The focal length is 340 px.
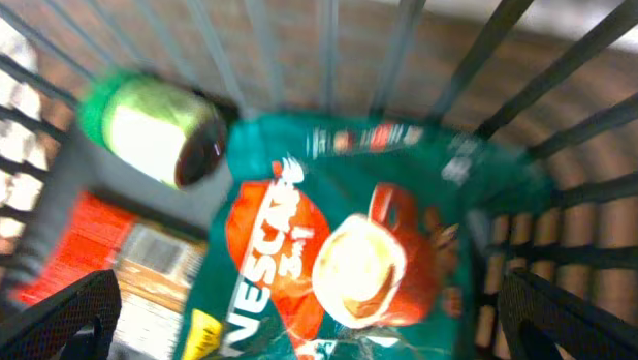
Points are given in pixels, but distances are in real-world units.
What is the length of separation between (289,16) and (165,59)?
0.391 feet

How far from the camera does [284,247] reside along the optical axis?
8.26 inches

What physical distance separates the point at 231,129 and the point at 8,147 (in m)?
0.157

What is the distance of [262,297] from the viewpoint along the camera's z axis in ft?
0.664

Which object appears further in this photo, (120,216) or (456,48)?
(120,216)

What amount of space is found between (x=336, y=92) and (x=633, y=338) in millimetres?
185

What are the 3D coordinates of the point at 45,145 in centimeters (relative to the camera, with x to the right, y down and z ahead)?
(-21.7, -2.7, 26.1)

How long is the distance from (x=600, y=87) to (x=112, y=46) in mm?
289

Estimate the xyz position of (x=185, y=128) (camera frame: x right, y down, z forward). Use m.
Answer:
(-0.095, -0.036, 0.237)

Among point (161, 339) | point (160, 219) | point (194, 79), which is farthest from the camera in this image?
point (160, 219)

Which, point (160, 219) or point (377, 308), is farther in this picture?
point (160, 219)

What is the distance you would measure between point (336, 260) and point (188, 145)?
0.455 feet

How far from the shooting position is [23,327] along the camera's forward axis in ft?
0.203

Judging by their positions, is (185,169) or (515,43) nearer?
(515,43)

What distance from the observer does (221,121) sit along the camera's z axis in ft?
0.894

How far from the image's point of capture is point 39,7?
20.2cm

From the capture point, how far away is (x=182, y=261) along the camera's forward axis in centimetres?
24.3

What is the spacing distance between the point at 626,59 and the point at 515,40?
0.039 metres

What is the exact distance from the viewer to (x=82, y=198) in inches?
11.00

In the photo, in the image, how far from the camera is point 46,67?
0.238 m

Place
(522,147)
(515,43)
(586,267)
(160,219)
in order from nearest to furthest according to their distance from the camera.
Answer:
(515,43), (586,267), (522,147), (160,219)

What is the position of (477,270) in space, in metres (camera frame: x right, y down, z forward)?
(0.119, 0.068, 0.253)

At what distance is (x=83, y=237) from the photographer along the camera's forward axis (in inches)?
9.77
